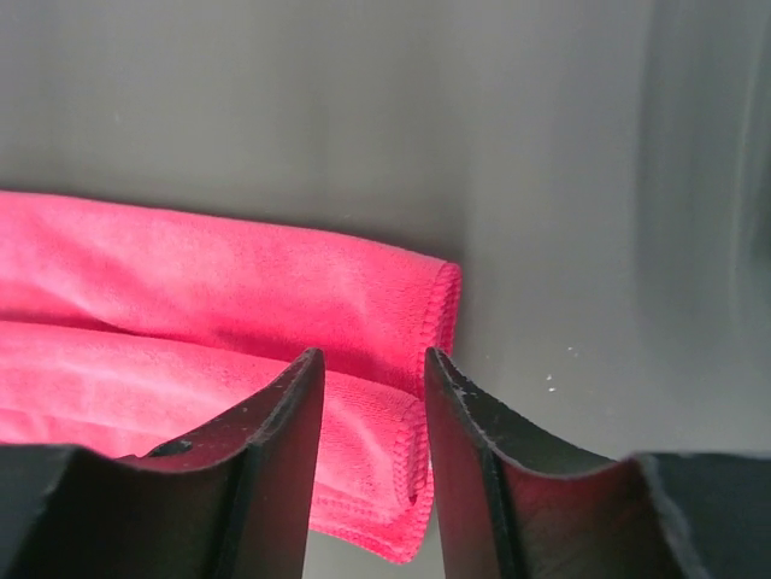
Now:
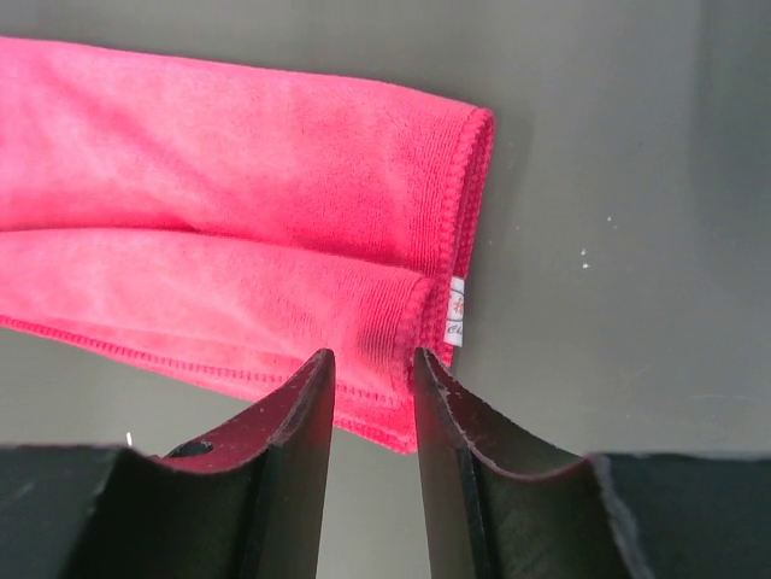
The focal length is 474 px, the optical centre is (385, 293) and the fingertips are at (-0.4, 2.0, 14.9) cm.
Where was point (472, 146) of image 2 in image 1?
[447, 289]
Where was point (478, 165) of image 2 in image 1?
[449, 305]
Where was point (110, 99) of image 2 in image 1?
[99, 251]
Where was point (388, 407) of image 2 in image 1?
[381, 523]
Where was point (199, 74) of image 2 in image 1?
[182, 229]
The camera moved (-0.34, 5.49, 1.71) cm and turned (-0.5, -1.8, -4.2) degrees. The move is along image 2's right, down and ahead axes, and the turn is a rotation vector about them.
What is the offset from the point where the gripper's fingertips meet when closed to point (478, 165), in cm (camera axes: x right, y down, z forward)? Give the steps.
In image 1: (449, 305)
Lens distortion: small
With the camera's turn undone = (449, 305) rotated by (0.5, 1.8, 4.2) degrees = (463, 306)
Disparity in y = 306 - 165 = 141 px
Pixels from centre = 306 - 293 = 13 px
Depth = (focal length * move down - pixels from centre * move ahead) / disparity = (474 * 5.49 - 13 * 1.71) / 141 = (2602.26 - 22.23) / 141 = 2580.03 / 141 = 18.3 cm
Right of the camera = (x - centre x) * depth / focal length = (478 - 385) * 18.3 / 474 = 3.6 cm
Down from the camera = (y - centre y) * depth / focal length = (165 - 293) * 18.3 / 474 = -4.9 cm
Offset = (right, down, depth) - fingertips = (3.6, -4.9, 18.3) - (-0.4, 2.0, 14.9) = (4.0, -6.9, 3.4) cm
If I closed now, would that point be between the fingertips? no
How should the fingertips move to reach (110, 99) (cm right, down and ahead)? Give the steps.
In image 1: (99, 251)
Lens distortion: small
With the camera's turn undone = (99, 251) rotated by (0.5, 1.8, 4.2) degrees = (123, 228)
Disparity in y = 228 - 99 = 129 px
Pixels from centre = 228 - 293 = -65 px
Depth = (focal length * move down - pixels from centre * move ahead) / disparity = (474 * 5.49 - (-65) * 1.71) / 129 = (2602.26 - (-111.15)) / 129 = 2713.41 / 129 = 21.0 cm
Right of the camera ≈ -12.4 cm
Down from the camera ≈ -8.7 cm
Offset = (right, down, depth) - fingertips = (-12.4, -8.7, 21.0) - (-0.4, 2.0, 14.9) = (-12.0, -10.7, 6.1) cm
If I closed now, would that point be between the fingertips? no
